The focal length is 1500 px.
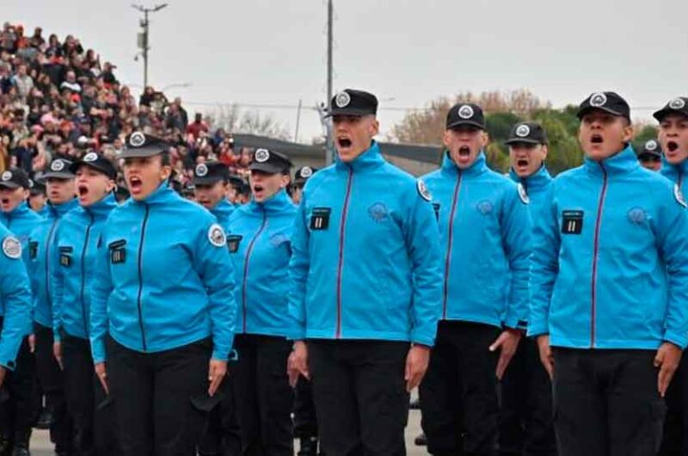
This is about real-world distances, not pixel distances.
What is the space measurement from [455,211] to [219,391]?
77.9 inches

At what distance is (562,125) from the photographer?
181 feet

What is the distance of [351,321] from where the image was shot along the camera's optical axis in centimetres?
810

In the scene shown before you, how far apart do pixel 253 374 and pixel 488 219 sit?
6.97 feet

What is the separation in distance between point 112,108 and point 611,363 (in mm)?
23109

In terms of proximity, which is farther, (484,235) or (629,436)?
(484,235)

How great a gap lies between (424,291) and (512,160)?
3571mm

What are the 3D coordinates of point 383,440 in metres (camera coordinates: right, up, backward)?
(0.21, -1.13, -8.00)

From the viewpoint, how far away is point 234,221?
11.4 m

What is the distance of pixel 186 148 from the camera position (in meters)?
31.8

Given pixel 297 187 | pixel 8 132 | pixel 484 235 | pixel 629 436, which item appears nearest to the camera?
pixel 629 436

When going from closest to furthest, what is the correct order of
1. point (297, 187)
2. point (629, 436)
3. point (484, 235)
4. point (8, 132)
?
1. point (629, 436)
2. point (484, 235)
3. point (297, 187)
4. point (8, 132)

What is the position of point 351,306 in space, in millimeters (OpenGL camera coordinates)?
(39, -424, -8117)

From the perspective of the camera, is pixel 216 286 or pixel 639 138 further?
pixel 639 138

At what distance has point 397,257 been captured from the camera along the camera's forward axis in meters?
8.20

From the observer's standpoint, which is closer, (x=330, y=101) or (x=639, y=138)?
(x=330, y=101)

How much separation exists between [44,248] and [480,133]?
13.0 ft

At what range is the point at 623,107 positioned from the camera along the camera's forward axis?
7.96m

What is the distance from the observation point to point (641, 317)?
7.73 meters

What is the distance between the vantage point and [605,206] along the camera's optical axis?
7836mm

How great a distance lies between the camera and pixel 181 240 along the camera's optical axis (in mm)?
8617

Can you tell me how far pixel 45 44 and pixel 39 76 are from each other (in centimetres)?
185

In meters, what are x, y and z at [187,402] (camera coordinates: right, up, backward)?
(-0.88, -0.98, -8.50)
